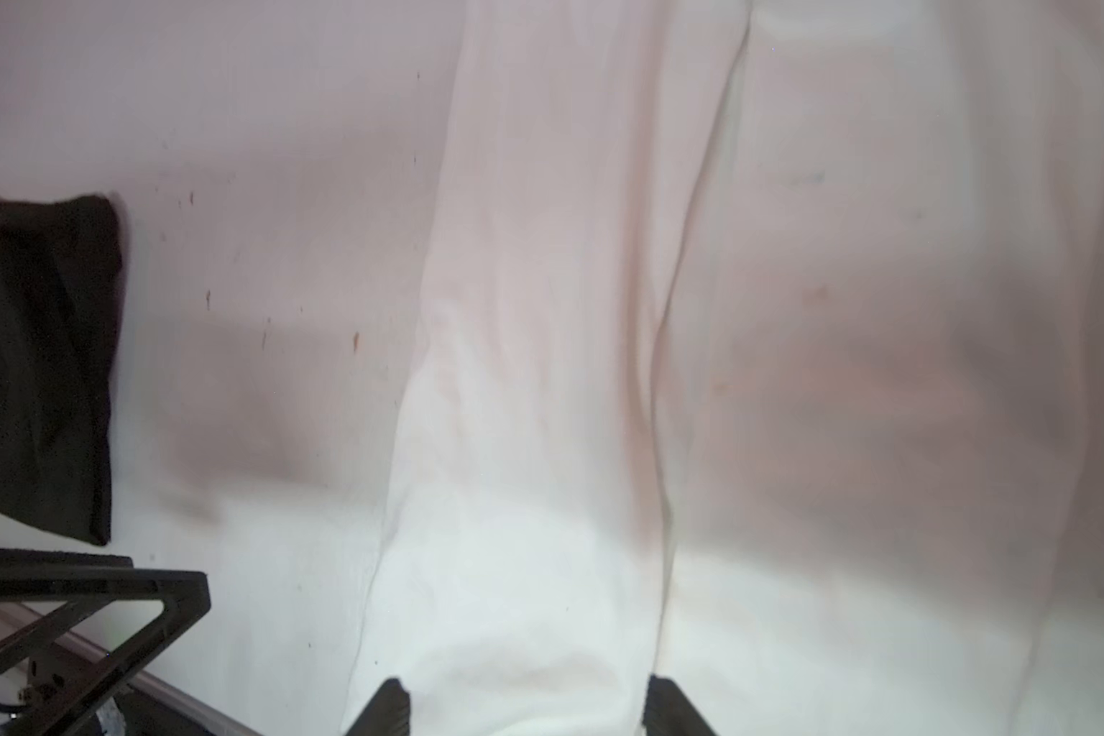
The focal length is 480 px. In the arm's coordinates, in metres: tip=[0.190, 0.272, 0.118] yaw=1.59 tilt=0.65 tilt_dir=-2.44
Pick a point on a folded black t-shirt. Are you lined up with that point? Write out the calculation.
Folded black t-shirt: pixel (23, 358)
Spot straight below the gripper: (638, 569)
Gap right in the picture: about -0.393 m
Gap up in the picture: about 0.102 m
Picture right, in the arm's axes = (cos(yaw), sin(yaw)) = (cos(1.59), sin(1.59)) = (-0.019, 1.000)
Picture up, in the arm's axes = (-sin(yaw), cos(yaw)) = (-1.000, -0.019)
Move = gap right * picture right + gap up * picture up = -0.393 * (-0.019, 1.000) + 0.102 * (-1.000, -0.019) = (-0.095, -0.395) m
Goal = tip + move = (0.190, 0.272) + (-0.095, -0.395) = (0.095, -0.123) m
Distance to move = sqrt((-0.095)^2 + (-0.395)^2) = 0.406 m
Lined up (within 0.02 m)? 0.406 >= 0.02, so no
